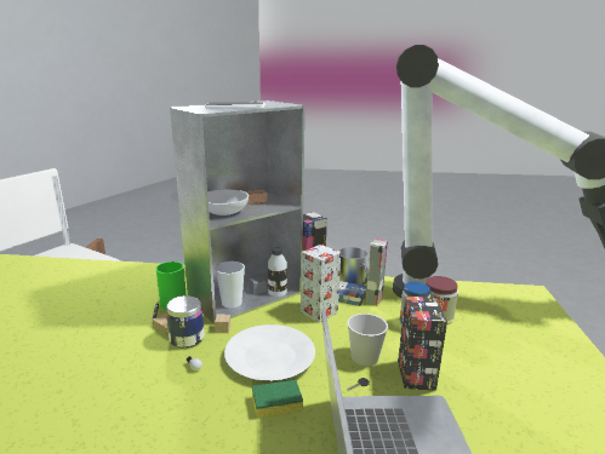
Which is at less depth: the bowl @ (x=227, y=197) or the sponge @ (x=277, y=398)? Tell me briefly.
Should be the sponge.
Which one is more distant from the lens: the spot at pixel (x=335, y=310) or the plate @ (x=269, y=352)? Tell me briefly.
The more distant is the spot at pixel (x=335, y=310).
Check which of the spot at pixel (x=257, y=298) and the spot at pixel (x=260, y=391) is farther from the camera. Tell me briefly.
The spot at pixel (x=257, y=298) sits farther back.
